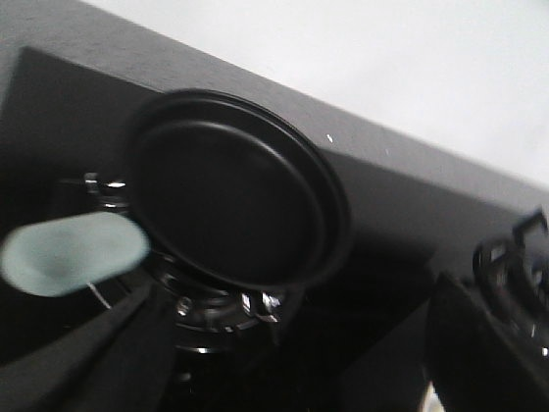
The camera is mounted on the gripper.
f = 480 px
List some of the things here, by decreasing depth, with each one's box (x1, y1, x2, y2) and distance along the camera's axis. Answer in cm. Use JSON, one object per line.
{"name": "black frying pan", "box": [124, 90, 351, 290], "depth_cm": 34.6}
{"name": "light green spatula", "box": [0, 212, 150, 297], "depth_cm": 19.0}

